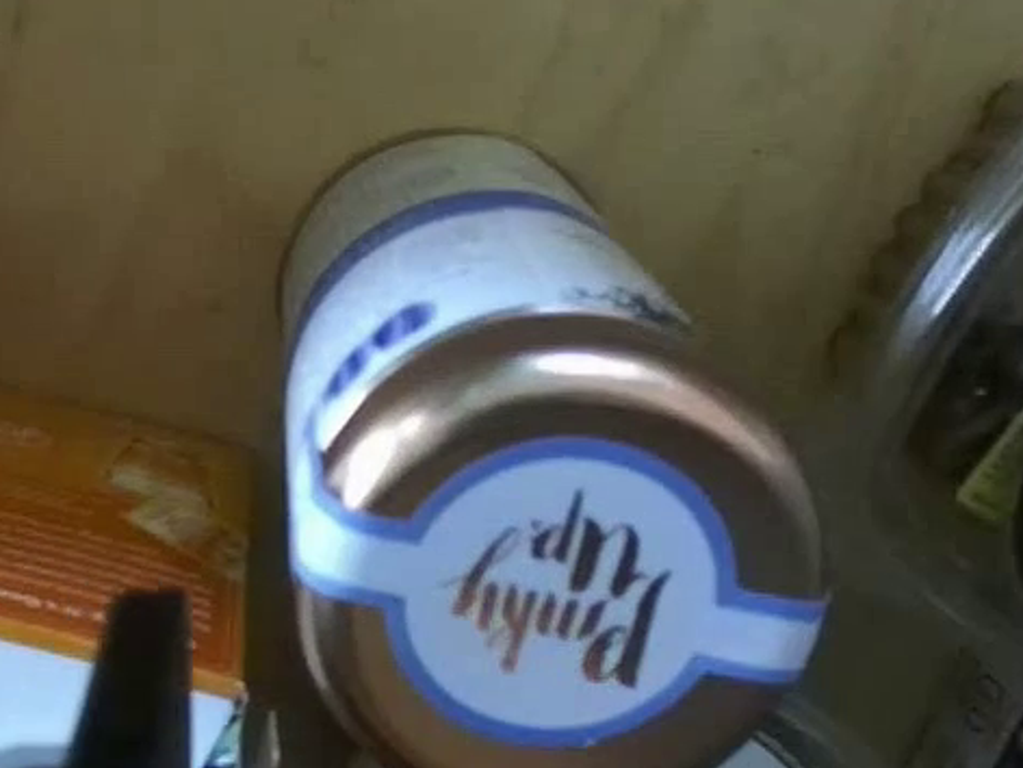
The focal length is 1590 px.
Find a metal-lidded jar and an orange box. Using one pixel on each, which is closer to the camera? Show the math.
Metal-lidded jar: at (551, 515), depth ≈ 18.8 cm
Orange box: at (42, 504), depth ≈ 27.9 cm
Depths: 18.8 < 27.9
Answer: metal-lidded jar
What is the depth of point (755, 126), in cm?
31.1
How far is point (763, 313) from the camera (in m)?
0.33
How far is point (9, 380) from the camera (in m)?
0.33
